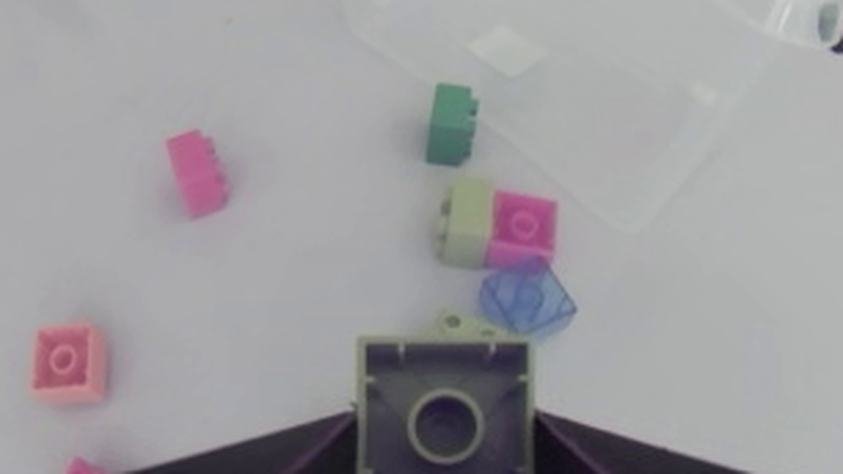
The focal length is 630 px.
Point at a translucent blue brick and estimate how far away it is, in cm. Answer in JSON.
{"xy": [524, 301], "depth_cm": 27.5}
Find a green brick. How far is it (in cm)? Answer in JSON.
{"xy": [455, 125], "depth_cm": 31.3}
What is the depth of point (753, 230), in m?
0.338
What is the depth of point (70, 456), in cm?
23.4
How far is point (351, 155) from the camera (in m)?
0.335
